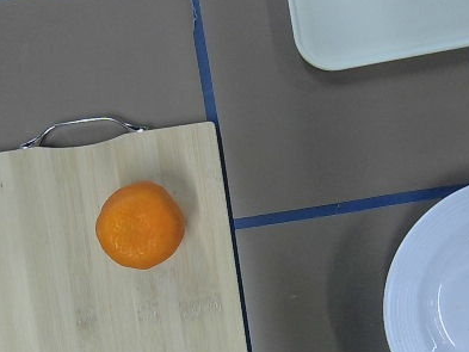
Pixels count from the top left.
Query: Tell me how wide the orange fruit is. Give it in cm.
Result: 6.8 centimeters
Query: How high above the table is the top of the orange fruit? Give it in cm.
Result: 8.0 centimeters
